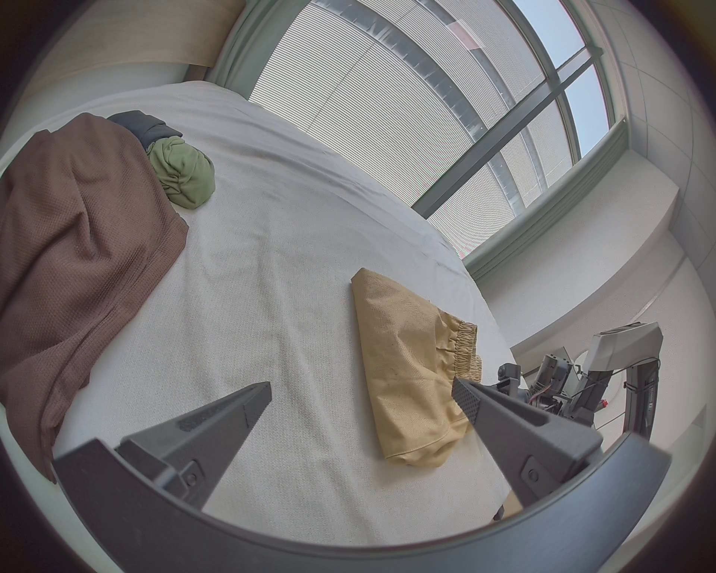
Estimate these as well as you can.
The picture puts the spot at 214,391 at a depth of 11.8 cm.
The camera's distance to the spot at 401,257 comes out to 51.7 cm.
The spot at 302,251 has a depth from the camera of 28.0 cm.
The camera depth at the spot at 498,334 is 80.8 cm.
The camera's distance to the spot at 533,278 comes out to 147.3 cm.
